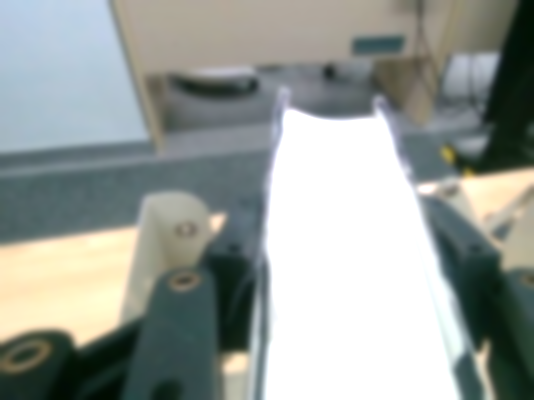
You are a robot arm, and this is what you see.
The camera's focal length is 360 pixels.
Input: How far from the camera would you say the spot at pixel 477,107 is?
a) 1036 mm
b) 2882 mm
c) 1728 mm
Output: c) 1728 mm
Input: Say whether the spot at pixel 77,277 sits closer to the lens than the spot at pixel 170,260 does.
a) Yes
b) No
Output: b) No
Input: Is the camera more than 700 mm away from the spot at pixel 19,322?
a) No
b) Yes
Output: a) No
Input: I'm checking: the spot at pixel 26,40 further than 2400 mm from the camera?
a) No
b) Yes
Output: a) No
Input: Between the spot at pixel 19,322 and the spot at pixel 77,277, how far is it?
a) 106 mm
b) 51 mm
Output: b) 51 mm
